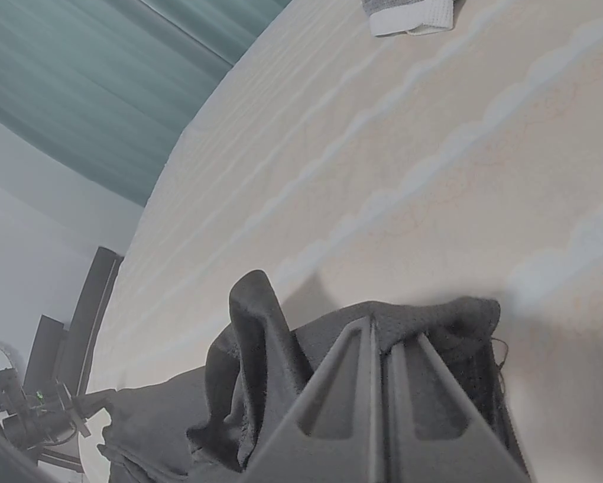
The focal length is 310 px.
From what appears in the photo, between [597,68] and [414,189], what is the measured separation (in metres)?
0.107

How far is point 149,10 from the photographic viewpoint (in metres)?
1.260

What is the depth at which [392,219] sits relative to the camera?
154 mm

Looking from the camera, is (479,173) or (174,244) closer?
(479,173)

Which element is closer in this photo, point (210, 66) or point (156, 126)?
point (210, 66)

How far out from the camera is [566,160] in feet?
0.280

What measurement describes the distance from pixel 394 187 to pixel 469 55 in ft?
0.312

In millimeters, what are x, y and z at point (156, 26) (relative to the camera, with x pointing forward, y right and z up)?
(1332, -832, 1059)

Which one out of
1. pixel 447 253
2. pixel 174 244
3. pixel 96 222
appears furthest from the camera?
pixel 96 222

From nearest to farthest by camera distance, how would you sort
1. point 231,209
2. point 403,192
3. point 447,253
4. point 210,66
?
point 447,253
point 403,192
point 231,209
point 210,66

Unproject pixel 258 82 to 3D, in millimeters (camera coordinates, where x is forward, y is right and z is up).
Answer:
(574, -100, 313)

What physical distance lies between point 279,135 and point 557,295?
0.306 m

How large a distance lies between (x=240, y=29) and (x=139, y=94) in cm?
80.1

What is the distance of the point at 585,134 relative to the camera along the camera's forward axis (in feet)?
0.261

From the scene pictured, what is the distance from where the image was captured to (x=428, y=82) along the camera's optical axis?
163 mm

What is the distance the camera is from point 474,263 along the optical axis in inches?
4.33

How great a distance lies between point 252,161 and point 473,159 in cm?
28.9

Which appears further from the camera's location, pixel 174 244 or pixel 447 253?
pixel 174 244

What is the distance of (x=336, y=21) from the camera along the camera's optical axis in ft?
1.169

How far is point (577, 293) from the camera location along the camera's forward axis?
0.075 metres

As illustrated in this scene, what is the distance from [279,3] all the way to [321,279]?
60.39 inches

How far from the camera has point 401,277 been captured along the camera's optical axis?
0.138 metres

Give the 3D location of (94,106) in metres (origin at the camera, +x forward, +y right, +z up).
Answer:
(1.758, -1.407, 0.779)
